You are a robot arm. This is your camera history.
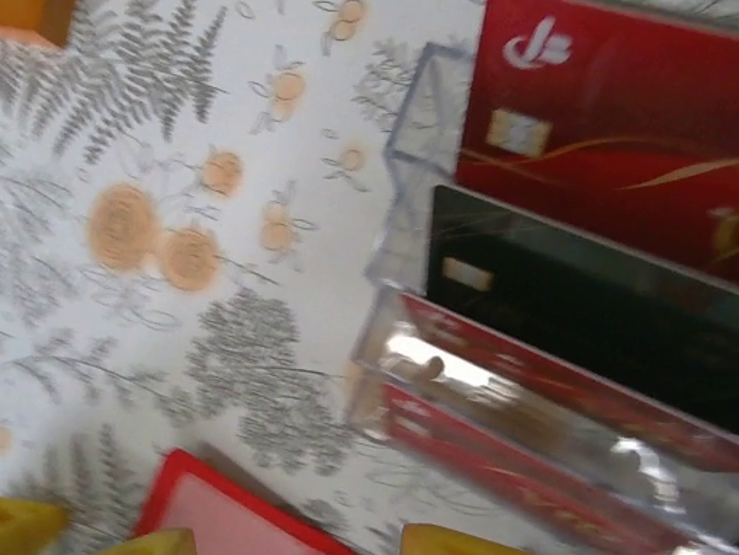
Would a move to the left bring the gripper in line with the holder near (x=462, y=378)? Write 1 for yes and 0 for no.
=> 0
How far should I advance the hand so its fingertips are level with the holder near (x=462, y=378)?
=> 4.2 inches.
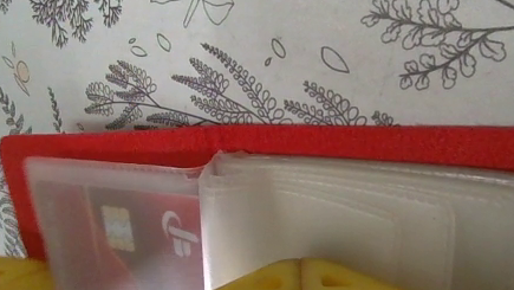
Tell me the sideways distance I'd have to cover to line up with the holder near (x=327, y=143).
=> 0.2 inches to the right.
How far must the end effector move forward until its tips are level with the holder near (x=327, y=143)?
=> 0.4 inches.
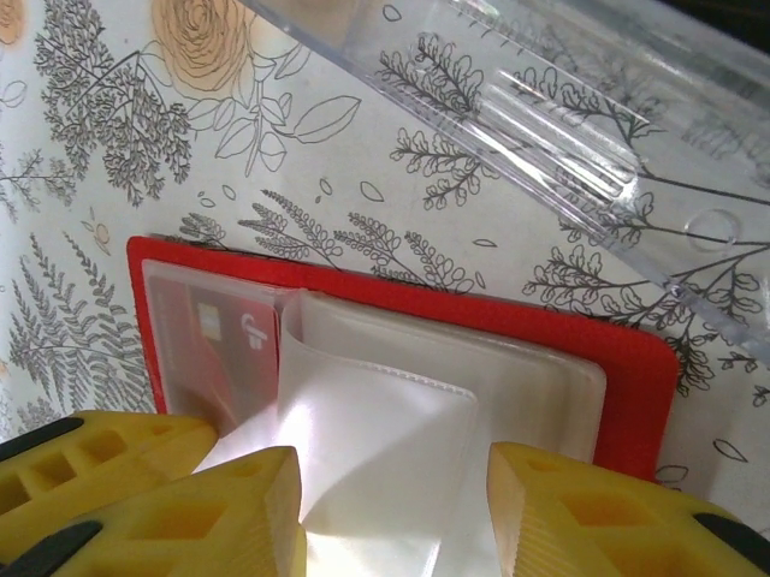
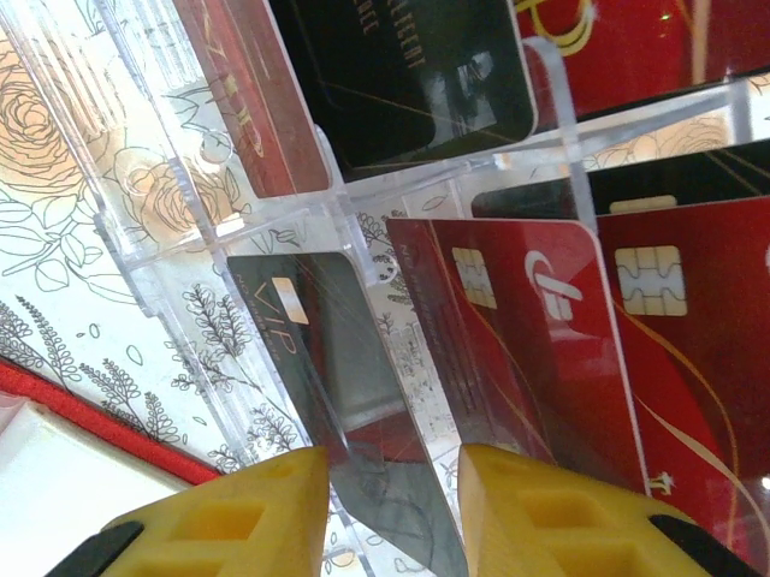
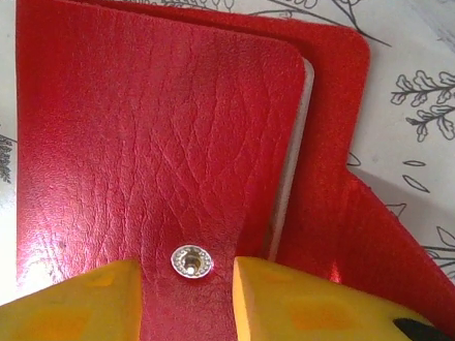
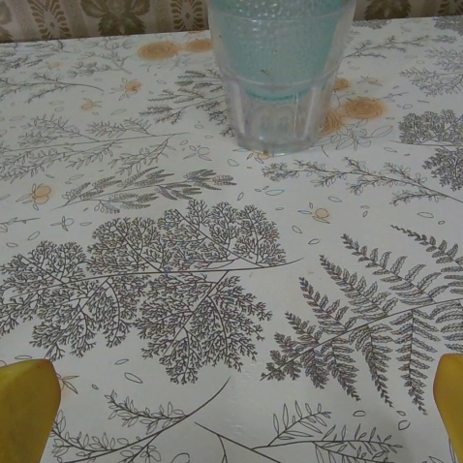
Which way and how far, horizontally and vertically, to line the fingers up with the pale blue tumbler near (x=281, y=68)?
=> 0.8 inches to the right and 2.6 inches up.
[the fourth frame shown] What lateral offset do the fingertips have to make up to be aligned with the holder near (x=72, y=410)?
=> 3.8 inches to the left.
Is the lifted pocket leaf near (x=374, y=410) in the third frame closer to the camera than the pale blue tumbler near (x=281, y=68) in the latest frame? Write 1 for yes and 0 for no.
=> 1
